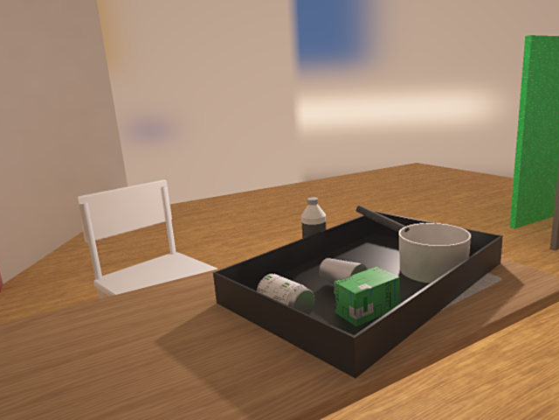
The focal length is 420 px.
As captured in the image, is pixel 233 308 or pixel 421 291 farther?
pixel 233 308

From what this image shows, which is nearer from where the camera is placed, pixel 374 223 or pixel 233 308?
pixel 233 308

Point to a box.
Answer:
(366, 295)

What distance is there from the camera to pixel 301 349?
0.766 metres

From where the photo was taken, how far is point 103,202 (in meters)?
1.979

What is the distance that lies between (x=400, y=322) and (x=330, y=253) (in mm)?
466

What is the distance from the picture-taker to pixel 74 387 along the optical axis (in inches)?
28.47

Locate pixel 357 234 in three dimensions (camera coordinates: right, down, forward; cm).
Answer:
(24.0, 7.5, 127.7)

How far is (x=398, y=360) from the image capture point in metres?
0.710

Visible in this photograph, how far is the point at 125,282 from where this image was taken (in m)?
1.951

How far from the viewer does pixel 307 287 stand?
100.0 centimetres

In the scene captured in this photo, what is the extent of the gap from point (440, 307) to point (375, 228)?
1.653ft

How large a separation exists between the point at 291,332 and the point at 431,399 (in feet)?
4.035

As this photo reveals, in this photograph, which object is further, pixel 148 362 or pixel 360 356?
pixel 148 362

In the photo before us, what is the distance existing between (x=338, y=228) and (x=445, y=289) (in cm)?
41.5

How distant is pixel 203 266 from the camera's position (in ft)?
6.757

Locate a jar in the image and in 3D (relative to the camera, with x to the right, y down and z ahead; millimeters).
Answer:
(287,292), at (18, 166, 843)

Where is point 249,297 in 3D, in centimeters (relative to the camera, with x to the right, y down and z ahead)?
(-6.0, 17.8, 85.9)

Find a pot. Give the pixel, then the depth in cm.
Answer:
[424,255], 95.8 cm

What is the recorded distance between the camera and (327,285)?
3.282ft
